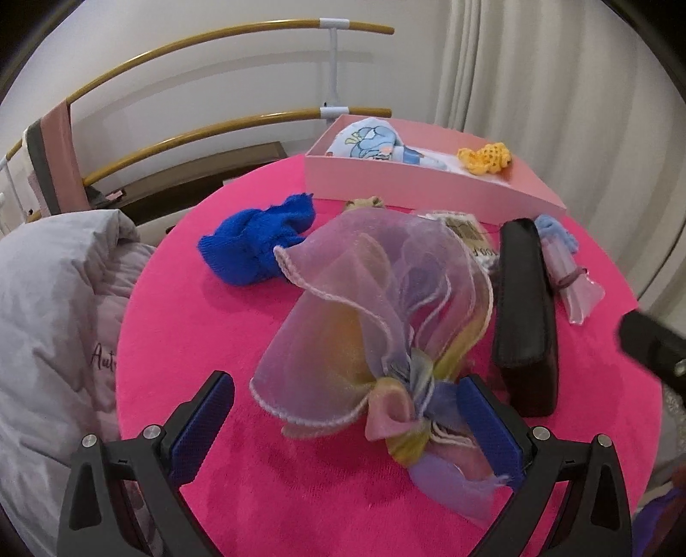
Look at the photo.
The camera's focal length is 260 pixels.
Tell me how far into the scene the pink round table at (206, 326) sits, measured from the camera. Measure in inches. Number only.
5.3
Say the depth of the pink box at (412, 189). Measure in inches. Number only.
8.4
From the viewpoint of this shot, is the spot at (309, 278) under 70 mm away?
nope
